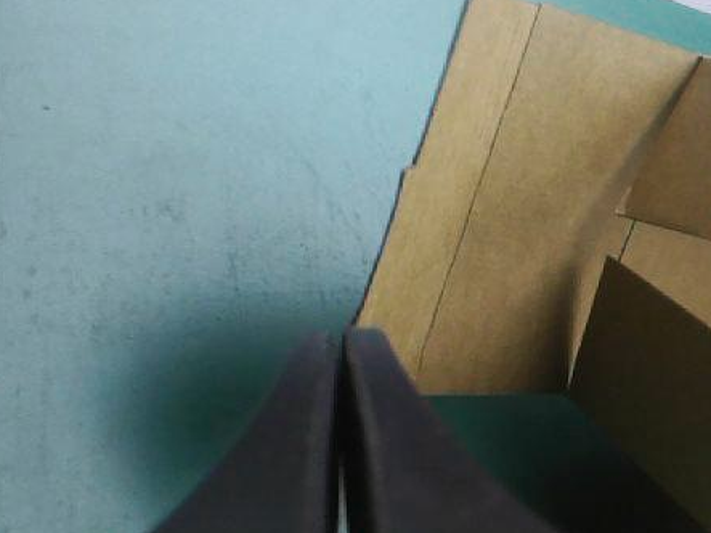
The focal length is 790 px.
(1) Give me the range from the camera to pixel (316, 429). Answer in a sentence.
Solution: It's 9.0 cm away.
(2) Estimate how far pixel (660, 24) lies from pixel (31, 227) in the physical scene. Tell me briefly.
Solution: Around 60.8 cm, point to point.
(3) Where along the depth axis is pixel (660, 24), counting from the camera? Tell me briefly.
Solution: 72.6 cm, roughly.
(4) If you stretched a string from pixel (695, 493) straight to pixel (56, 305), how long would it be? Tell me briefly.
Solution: Just about 26.4 cm.
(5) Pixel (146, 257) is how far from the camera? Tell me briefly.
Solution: Depth: 36.3 cm.
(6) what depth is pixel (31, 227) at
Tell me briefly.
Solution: Roughly 34.0 cm from the viewpoint.
